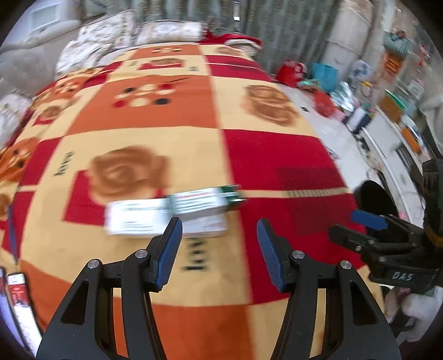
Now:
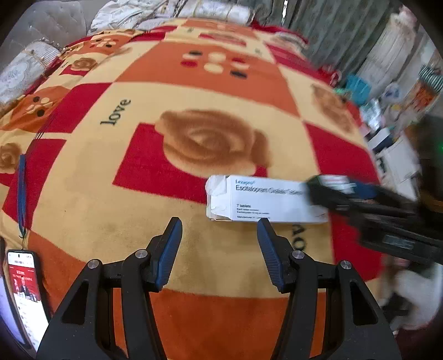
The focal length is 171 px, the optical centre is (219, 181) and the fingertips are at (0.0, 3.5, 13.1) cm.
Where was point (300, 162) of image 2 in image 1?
[206, 176]
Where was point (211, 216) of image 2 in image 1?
[110, 233]
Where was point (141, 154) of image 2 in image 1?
[78, 195]
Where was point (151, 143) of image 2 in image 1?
[84, 185]
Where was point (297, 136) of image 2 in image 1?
[209, 148]
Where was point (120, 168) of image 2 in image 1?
[66, 208]
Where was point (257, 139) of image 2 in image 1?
[162, 164]
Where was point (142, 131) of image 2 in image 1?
[80, 177]
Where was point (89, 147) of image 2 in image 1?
[48, 195]
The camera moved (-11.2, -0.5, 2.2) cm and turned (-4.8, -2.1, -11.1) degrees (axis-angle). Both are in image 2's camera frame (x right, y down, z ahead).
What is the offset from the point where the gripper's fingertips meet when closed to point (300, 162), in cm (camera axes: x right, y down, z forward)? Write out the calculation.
Same point in image 1: (206, 176)
Lens distortion: too large to triangulate
Depth by eye ~ 20.4 cm
Right of the camera ~ 10.6 cm
Down from the camera ~ -2.4 cm
From the fingertips = (right, down, depth) - fingertips = (10.6, -2.4, 20.4) - (0.0, 3.5, 13.1) = (10.6, -5.9, 7.3) cm
Would closing now pinch that exact spot? no
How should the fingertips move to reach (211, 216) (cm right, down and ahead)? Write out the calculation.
Same point in image 1: (110, 233)
Lens distortion: too large to triangulate
Depth by eye ~ 13.6 cm
Right of the camera = (x - centre x) * depth / focal length = (211 - 219) * 13.6 / 171 = -0.6 cm
Down from the camera = (y - centre y) * depth / focal length = (216 - 181) * 13.6 / 171 = 2.8 cm
From the fingertips = (right, down, depth) - fingertips = (-0.6, 2.8, 13.6) - (0.0, 3.5, 13.1) = (-0.6, -0.7, 0.5) cm
Would closing now pinch that exact spot? maybe
